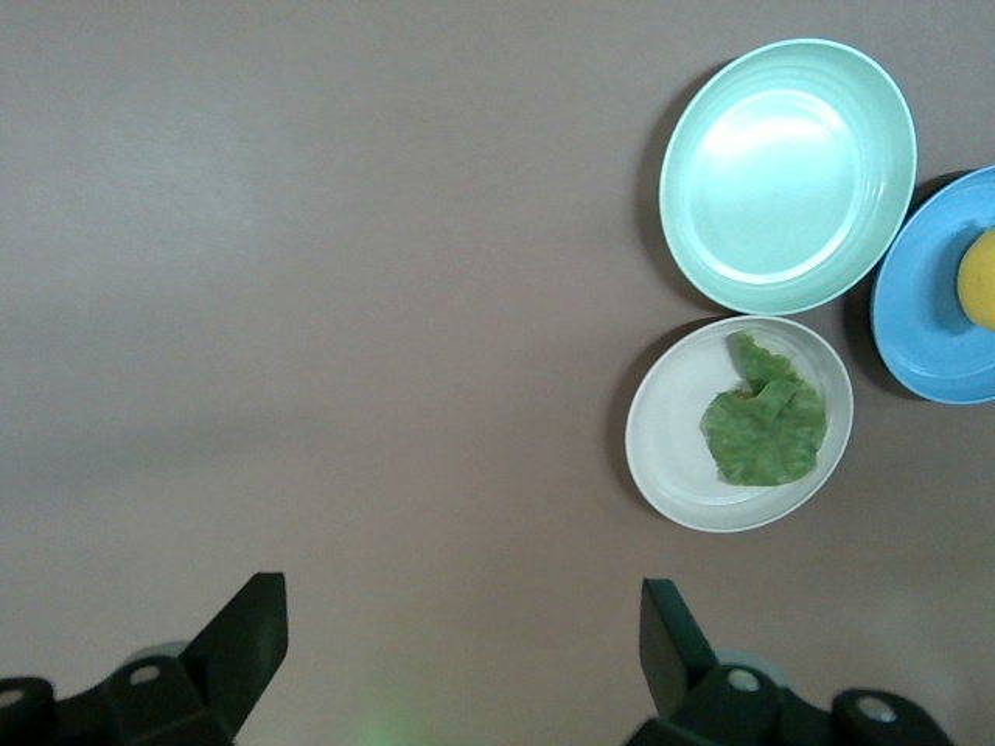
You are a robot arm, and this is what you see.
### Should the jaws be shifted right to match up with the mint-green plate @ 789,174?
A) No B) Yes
B

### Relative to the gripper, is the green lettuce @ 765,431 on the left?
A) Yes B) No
B

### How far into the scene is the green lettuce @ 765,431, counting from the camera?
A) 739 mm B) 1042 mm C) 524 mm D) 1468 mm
C

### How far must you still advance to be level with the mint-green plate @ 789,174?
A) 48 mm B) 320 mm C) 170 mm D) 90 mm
B

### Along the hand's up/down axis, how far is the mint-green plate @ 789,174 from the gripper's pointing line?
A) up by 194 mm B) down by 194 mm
A

